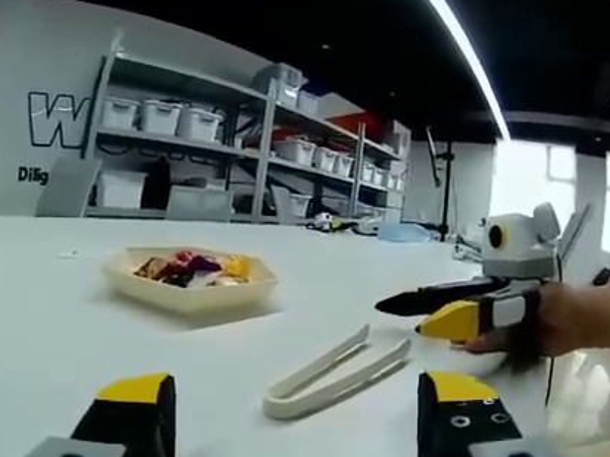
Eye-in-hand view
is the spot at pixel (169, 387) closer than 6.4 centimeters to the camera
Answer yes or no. No
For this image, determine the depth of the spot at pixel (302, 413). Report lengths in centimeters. 15.8 centimeters
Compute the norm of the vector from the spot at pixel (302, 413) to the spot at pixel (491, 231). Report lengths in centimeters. 24.9 centimeters
